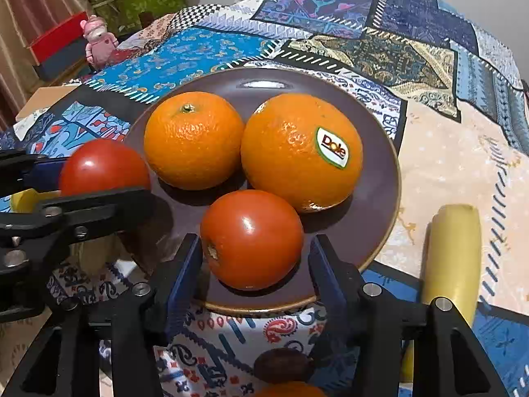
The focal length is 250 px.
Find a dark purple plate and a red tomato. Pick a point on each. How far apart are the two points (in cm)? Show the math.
Dark purple plate: pixel (358, 227), depth ≈ 13.6 cm
Red tomato: pixel (251, 234), depth ≈ 10.0 cm
Difference across the image ≈ 6.1 cm
Depth difference = 13.6 - 10.0 = 3.6 cm
Straight-line distance = √(difference across the image² + depth difference²) = √(6.1² + 3.6²) = 7.1 cm
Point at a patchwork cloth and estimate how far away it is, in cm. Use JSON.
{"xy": [438, 80], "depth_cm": 27.7}
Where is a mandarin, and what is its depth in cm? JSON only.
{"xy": [192, 138], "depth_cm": 13.2}
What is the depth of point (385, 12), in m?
0.341
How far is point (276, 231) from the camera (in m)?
0.103
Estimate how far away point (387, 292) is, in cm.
7.2
